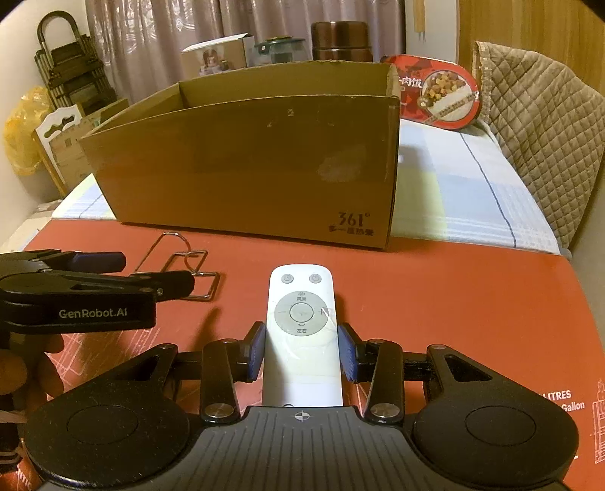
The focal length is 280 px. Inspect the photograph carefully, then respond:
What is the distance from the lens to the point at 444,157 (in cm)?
34.8

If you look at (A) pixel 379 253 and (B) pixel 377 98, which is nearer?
(B) pixel 377 98

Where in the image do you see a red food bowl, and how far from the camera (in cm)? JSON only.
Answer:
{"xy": [442, 94], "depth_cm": 38.9}

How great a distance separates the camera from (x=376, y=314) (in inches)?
7.64

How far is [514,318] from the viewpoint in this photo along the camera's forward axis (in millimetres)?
170

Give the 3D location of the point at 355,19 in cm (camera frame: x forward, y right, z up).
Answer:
(90.2, 24.6, 106.9)

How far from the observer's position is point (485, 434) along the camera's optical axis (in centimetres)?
4.2

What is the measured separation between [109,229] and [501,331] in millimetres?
443

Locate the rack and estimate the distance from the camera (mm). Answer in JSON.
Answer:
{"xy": [204, 252], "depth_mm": 261}

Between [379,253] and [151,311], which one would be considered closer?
[151,311]

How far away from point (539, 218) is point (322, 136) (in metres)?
0.280

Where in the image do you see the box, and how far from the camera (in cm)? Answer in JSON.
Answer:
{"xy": [246, 170], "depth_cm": 21.1}

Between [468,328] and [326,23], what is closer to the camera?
[468,328]

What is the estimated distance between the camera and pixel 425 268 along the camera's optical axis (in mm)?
218

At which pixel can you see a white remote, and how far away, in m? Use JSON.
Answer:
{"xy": [301, 314], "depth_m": 0.129}

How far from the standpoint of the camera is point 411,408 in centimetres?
12.8

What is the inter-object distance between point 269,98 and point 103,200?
373 millimetres

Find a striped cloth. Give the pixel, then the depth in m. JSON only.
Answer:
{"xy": [454, 189], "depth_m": 0.290}

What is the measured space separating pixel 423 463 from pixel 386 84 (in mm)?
378

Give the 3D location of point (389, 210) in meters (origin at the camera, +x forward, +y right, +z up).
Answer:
(0.206, 0.068, 0.036)

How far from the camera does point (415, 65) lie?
392mm

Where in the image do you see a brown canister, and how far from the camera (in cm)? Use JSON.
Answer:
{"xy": [340, 40], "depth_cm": 36.4}

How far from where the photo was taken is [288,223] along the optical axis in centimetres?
24.2
